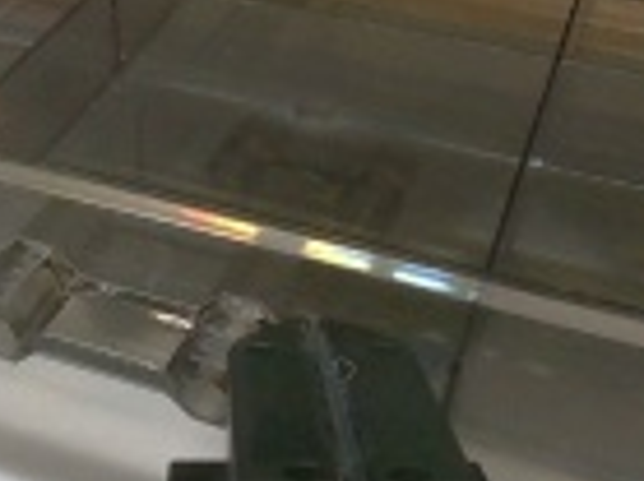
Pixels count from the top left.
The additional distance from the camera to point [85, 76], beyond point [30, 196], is 95 mm.
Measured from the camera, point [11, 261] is 92 mm away.
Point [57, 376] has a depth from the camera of 213 mm.
